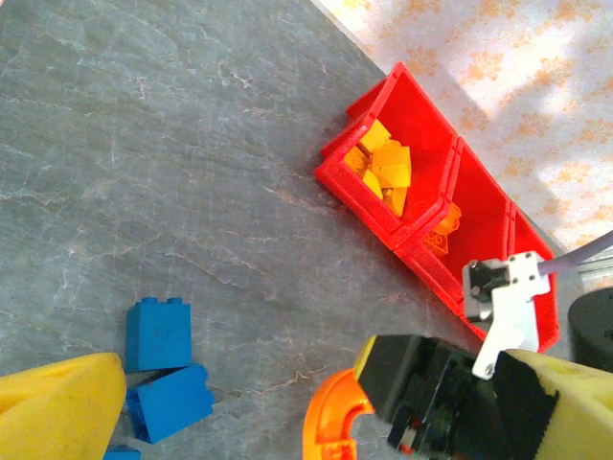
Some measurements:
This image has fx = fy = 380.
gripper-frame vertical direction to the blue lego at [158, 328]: down
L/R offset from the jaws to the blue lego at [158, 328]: 9.0 centimeters left
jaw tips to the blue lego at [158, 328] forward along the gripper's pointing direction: 10.8 centimeters
